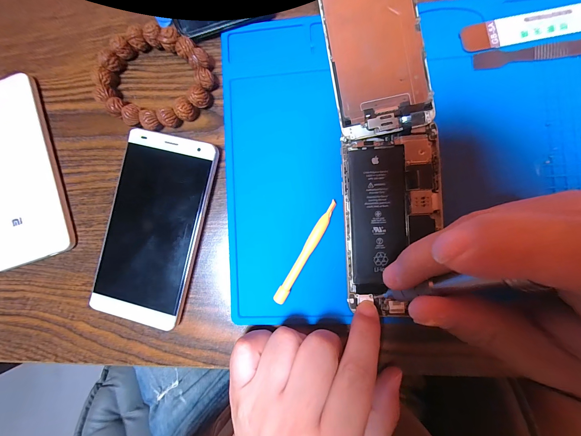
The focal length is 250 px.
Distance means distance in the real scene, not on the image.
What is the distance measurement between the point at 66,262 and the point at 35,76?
157mm

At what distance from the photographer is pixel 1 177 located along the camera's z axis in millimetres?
230

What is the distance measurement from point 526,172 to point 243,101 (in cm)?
21.0

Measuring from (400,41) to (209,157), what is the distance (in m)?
0.16

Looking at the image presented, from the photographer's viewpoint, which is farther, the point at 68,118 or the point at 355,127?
the point at 68,118

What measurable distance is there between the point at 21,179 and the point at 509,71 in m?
0.44

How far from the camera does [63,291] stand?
7.84 inches

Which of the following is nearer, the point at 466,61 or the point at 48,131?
the point at 466,61

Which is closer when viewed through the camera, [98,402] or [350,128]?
[350,128]

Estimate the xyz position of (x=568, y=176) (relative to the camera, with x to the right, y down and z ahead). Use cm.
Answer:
(19.1, -2.8, 16.8)

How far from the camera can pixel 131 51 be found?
0.20 meters

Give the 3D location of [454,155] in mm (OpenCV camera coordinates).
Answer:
(115, -43, 171)

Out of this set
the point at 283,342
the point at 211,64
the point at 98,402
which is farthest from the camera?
the point at 98,402

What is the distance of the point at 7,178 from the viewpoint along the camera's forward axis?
0.23 metres

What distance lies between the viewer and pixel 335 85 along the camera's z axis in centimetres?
17.3

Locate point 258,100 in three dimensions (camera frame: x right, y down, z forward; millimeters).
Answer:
(-25, -91, 190)

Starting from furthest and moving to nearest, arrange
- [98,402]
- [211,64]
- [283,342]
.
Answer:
[98,402] → [211,64] → [283,342]

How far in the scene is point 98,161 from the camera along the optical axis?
200 mm

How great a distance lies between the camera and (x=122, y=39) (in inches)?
7.39

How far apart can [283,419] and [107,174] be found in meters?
0.22

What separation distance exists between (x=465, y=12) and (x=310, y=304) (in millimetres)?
236

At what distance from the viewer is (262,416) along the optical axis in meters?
0.14

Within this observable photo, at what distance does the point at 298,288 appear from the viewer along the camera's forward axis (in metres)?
0.18
